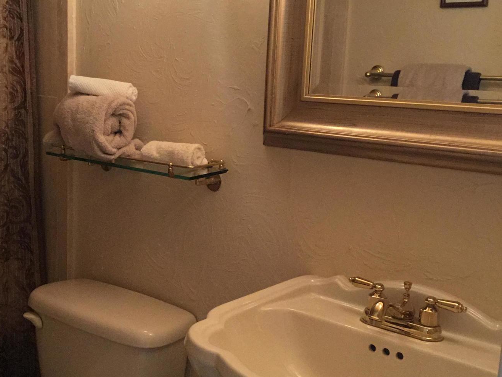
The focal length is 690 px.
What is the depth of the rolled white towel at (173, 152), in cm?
169.5
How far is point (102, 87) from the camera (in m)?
1.807
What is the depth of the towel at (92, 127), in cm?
186.5
